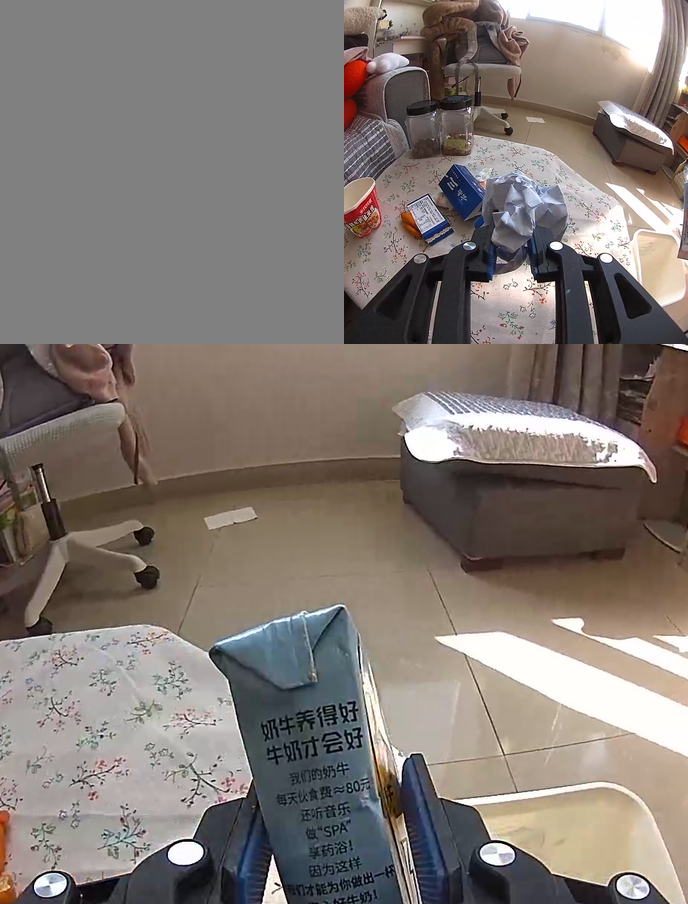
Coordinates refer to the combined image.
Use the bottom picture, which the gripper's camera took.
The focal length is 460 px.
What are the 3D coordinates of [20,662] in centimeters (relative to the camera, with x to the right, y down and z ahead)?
(-41.5, 4.2, 47.8)

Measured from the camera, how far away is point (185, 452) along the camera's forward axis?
65.25 inches

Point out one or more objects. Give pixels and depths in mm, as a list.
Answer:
- light blue milk carton (329, 787): 85 mm
- white bin (633, 837): 282 mm

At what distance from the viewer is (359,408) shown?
160.5cm

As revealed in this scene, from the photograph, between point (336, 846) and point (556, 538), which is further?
point (556, 538)

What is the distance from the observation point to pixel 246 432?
5.369 feet

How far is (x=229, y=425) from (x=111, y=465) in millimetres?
528

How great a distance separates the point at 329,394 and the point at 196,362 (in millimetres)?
520

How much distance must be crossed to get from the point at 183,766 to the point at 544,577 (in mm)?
1009

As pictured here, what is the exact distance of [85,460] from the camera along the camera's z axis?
5.292ft

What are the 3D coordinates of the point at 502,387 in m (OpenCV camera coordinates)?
(0.608, -0.930, 1.535)

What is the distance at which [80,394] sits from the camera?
33.46 inches

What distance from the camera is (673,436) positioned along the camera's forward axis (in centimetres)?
125.6

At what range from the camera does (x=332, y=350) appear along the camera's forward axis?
1.467m

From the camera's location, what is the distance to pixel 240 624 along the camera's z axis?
0.976 metres

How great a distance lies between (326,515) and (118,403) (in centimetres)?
75.5

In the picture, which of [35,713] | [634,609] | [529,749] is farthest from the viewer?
[634,609]

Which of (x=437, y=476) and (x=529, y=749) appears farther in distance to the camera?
(x=437, y=476)
